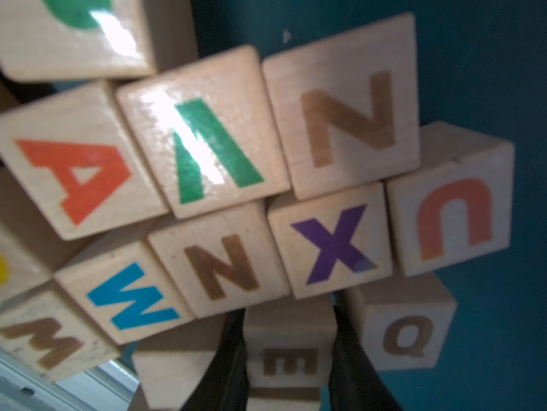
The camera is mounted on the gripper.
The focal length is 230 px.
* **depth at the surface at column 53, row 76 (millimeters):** 47
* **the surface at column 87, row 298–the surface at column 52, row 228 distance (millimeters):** 21
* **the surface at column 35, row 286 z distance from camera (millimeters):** 68
